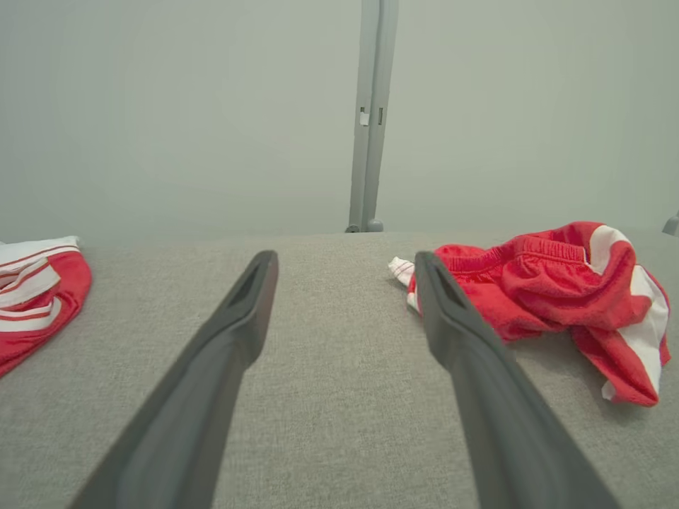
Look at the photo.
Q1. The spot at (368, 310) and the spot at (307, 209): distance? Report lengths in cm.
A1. Roughly 49.8 cm

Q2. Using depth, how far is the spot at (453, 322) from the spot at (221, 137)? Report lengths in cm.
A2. Roughly 70.0 cm

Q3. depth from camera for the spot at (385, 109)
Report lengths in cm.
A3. Roughly 72.8 cm

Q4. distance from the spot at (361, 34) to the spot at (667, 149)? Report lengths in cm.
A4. Roughly 88.0 cm

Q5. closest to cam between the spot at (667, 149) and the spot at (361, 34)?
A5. The spot at (361, 34)

